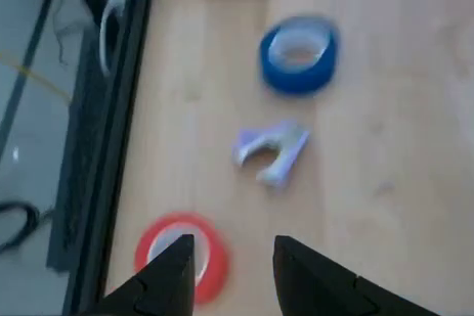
### If you cut out the red roll @ (x=209, y=268) and the light blue tape roll @ (x=298, y=53) and pasted them in a row keeping their left-to-right order, which would be leftmost, the red roll @ (x=209, y=268) or the light blue tape roll @ (x=298, y=53)?
The red roll

### If this image were projected onto a thin translucent screen, which side of the red roll @ (x=209, y=268) would the staple remover @ (x=289, y=147) seem to be on, right or left, to someone standing behind the screen?
Left

### Gripper shoves the staple remover @ (x=289, y=147) sideways, camera view: which way does it go, left or right?
Right

